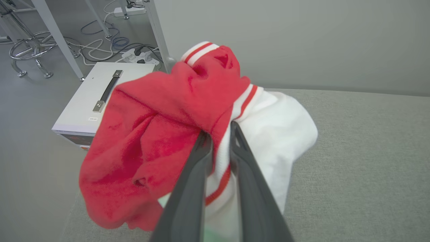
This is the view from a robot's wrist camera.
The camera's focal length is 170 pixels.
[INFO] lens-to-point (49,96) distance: 0.840 m.
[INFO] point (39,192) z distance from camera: 0.588 m.
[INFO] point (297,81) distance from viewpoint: 0.585 m.
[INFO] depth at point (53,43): 0.918 m.
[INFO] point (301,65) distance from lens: 0.527 m.
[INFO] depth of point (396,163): 0.242 m.
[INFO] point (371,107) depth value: 0.314 m.
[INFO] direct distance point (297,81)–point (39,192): 1.054 m.
